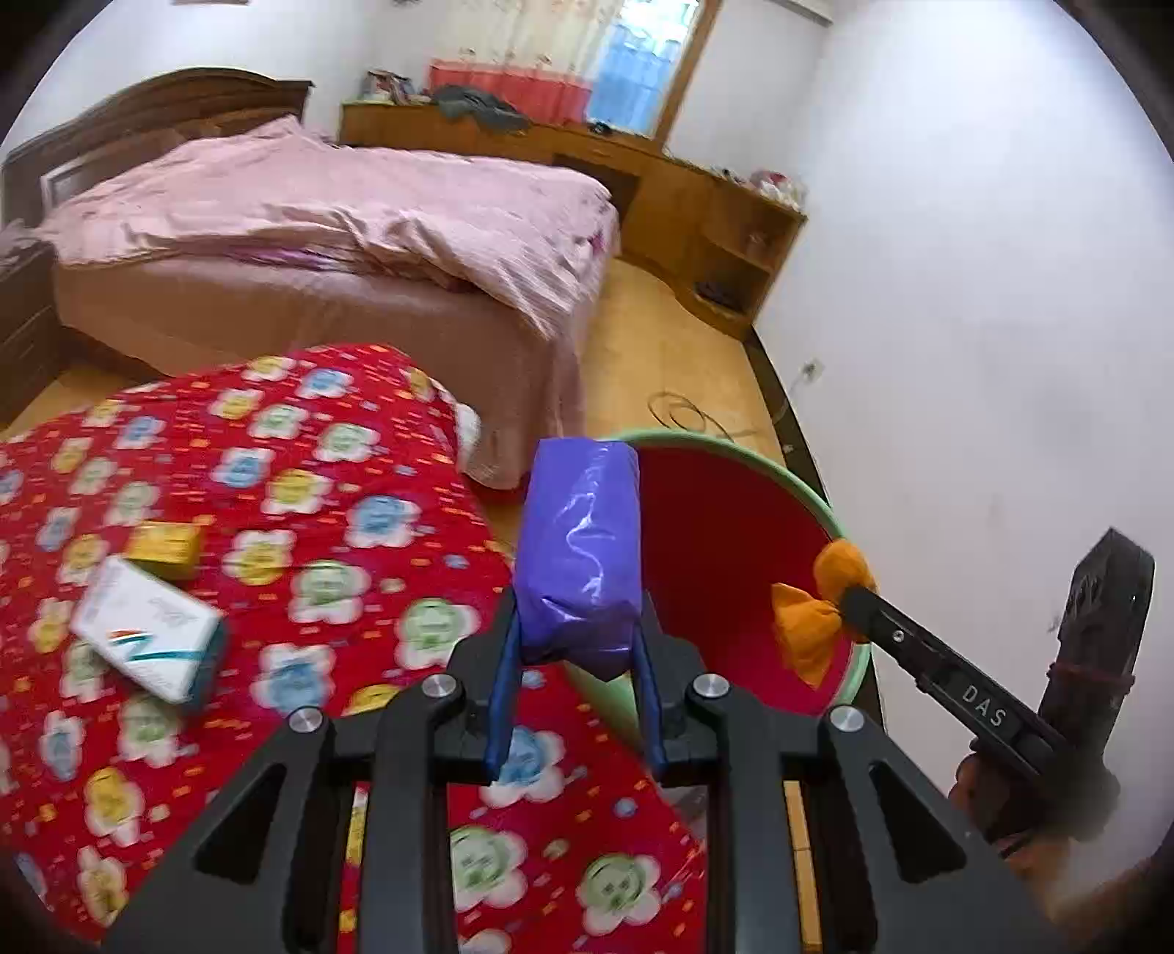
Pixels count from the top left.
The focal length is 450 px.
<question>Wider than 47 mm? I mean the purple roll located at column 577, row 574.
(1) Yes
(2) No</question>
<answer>(2) No</answer>
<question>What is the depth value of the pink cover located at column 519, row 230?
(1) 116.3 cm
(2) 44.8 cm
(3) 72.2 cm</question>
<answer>(3) 72.2 cm</answer>
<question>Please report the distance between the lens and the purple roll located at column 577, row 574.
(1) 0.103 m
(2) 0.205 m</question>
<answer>(1) 0.103 m</answer>
